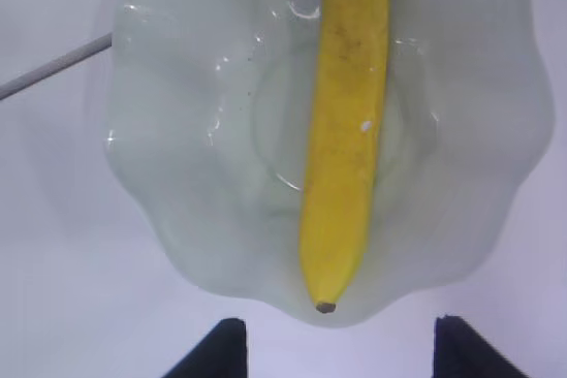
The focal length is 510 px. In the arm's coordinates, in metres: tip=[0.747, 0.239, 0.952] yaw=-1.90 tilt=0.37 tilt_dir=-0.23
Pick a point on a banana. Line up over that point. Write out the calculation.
Banana: pixel (352, 61)
Spot straight below the gripper: (347, 285)
Offset right in the image ~ 0.002 m
Offset up in the image ~ 0.113 m
Image right, in the arm's axes = (cos(yaw), sin(yaw)) = (cos(-1.90), sin(-1.90)) = (-0.323, -0.946)
Image up, in the arm's axes = (-sin(yaw), cos(yaw)) = (0.946, -0.323)
Move = offset right * image right + offset up * image up = 0.002 * (-0.323, -0.946) + 0.113 * (0.946, -0.323) = (0.106, -0.038) m
Goal = tip + move = (0.747, 0.239) + (0.106, -0.038) = (0.853, 0.201) m
Distance to move = sqrt(0.106**2 + (-0.038)**2) = 0.113 m
Lined up already (within 0.02 m)? 0.113 >= 0.02, so no
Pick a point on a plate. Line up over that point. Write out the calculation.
Plate: pixel (210, 106)
Spot straight below the gripper: (347, 285)
Offset right in the image ~ -0.079 m
Offset up in the image ~ 0.096 m
Image right, in the arm's axes = (cos(yaw), sin(yaw)) = (cos(-1.90), sin(-1.90)) = (-0.323, -0.946)
Image up, in the arm's axes = (-sin(yaw), cos(yaw)) = (0.946, -0.323)
Move = offset right * image right + offset up * image up = -0.079 * (-0.323, -0.946) + 0.096 * (0.946, -0.323) = (0.116, 0.044) m
Goal = tip + move = (0.747, 0.239) + (0.116, 0.044) = (0.863, 0.283) m
Distance to move = sqrt(0.116**2 + 0.044**2) = 0.124 m
Lined up already (within 0.02 m)? 0.124 >= 0.02, so no
